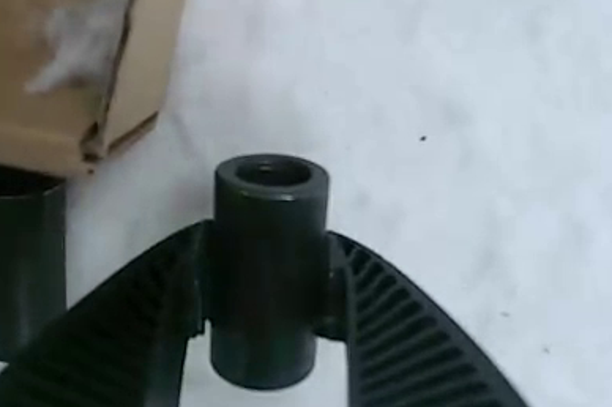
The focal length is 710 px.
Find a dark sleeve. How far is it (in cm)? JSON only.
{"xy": [270, 232], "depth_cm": 11.0}
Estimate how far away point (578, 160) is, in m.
0.125
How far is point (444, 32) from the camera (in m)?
0.122
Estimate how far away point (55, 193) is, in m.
0.128
